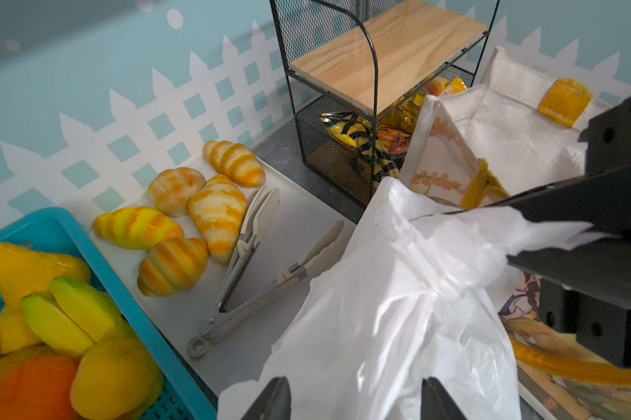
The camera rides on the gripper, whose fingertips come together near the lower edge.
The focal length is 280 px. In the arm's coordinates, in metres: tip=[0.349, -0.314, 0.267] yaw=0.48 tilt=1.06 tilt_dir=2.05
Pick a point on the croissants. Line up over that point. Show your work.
Croissants: at (206, 213)
Going straight down, the gripper lands at: (351, 396)
Gap right in the image: about -0.209 m
Gap up in the image: about 0.238 m
Image right, in the arm's axes = (cos(yaw), sin(yaw)) = (cos(0.48), sin(0.48)) = (0.887, 0.462)
Image up, in the arm's axes = (-sin(yaw), cos(yaw)) = (-0.462, 0.887)
Move = gap right * image right + gap up * image up = -0.209 * (0.887, 0.462) + 0.238 * (-0.462, 0.887) = (-0.295, 0.115) m
Target = tip + move = (0.349, -0.314) + (-0.295, 0.115) = (0.054, -0.199) m
Distance to move = sqrt((-0.295)^2 + 0.115^2) = 0.317 m
Already lined up (within 0.02 m)? 0.317 >= 0.02, so no
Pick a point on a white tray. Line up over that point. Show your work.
White tray: at (295, 222)
Going straight down, the gripper lands at: (351, 396)
Gap right in the image: about -0.088 m
Gap up in the image: about 0.253 m
Image right, in the arm's axes = (cos(yaw), sin(yaw)) = (cos(0.48), sin(0.48)) = (0.887, 0.462)
Image up, in the arm's axes = (-sin(yaw), cos(yaw)) = (-0.462, 0.887)
Move = gap right * image right + gap up * image up = -0.088 * (0.887, 0.462) + 0.253 * (-0.462, 0.887) = (-0.195, 0.184) m
Target = tip + move = (0.349, -0.314) + (-0.195, 0.184) = (0.154, -0.130) m
Distance to move = sqrt((-0.195)^2 + 0.184^2) = 0.268 m
Already lined up (within 0.02 m)? 0.268 >= 0.02, so no
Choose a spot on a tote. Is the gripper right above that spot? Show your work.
Tote: at (509, 136)
Going straight down, the gripper lands at: (351, 396)
Gap right in the image: about 0.182 m
Gap up in the image: about 0.257 m
Image right, in the arm's axes = (cos(yaw), sin(yaw)) = (cos(0.48), sin(0.48)) = (0.887, 0.462)
Image up, in the arm's axes = (-sin(yaw), cos(yaw)) = (-0.462, 0.887)
Move = gap right * image right + gap up * image up = 0.182 * (0.887, 0.462) + 0.257 * (-0.462, 0.887) = (0.043, 0.312) m
Target = tip + move = (0.349, -0.314) + (0.043, 0.312) = (0.392, -0.002) m
Distance to move = sqrt(0.043^2 + 0.312^2) = 0.315 m
Lined up (within 0.02 m)? 0.315 >= 0.02, so no
